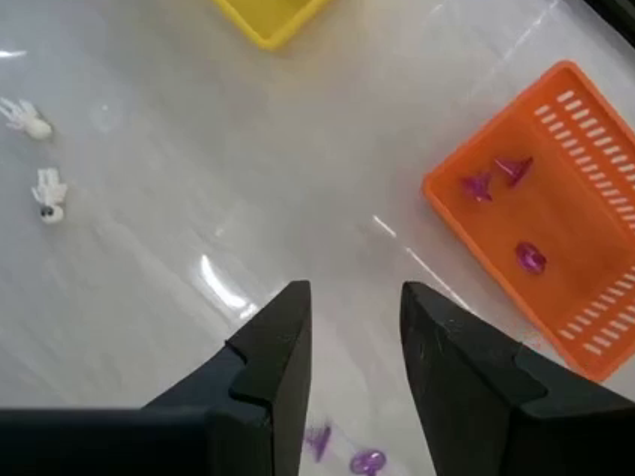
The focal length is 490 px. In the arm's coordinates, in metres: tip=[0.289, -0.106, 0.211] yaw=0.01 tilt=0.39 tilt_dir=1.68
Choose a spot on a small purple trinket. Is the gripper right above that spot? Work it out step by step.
Small purple trinket: at (370, 461)
Where the gripper would land: (349, 265)
Error right in the image: about 0.014 m
Error up in the image: about -0.132 m
Image right, in the arm's axes = (cos(yaw), sin(yaw)) = (cos(0.01), sin(0.01)) = (1.000, 0.010)
Image up, in the arm's axes = (-sin(yaw), cos(yaw)) = (-0.010, 1.000)
Move = error right * image right + error up * image up = 0.014 * (1.000, 0.010) + (-0.132) * (-0.010, 1.000) = (0.015, -0.132) m
New position = tip + move = (0.289, -0.106) + (0.015, -0.132) = (0.304, -0.238) m
Distance to move = sqrt(0.015^2 + (-0.132)^2) = 0.133 m
Lined up (within 0.02 m)? 0.133 >= 0.02, so no
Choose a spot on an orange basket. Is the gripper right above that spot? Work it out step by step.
Orange basket: at (553, 192)
Where the gripper would land: (349, 265)
Error right in the image: about 0.136 m
Error up in the image: about 0.049 m
Image right, in the arm's axes = (cos(yaw), sin(yaw)) = (cos(0.01), sin(0.01)) = (1.000, 0.010)
Image up, in the arm's axes = (-sin(yaw), cos(yaw)) = (-0.010, 1.000)
Move = error right * image right + error up * image up = 0.136 * (1.000, 0.010) + 0.049 * (-0.010, 1.000) = (0.136, 0.050) m
New position = tip + move = (0.289, -0.106) + (0.136, 0.050) = (0.425, -0.056) m
Distance to move = sqrt(0.136^2 + 0.050^2) = 0.145 m
Lined up (within 0.02 m)? 0.145 >= 0.02, so no
